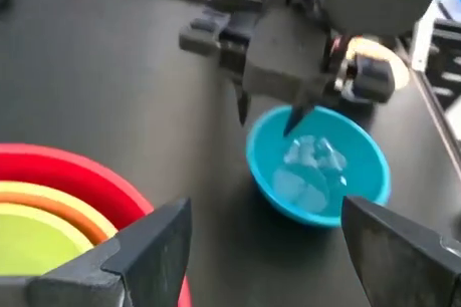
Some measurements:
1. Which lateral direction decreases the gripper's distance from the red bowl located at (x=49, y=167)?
left
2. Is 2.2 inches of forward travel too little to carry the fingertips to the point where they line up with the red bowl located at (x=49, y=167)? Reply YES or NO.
YES
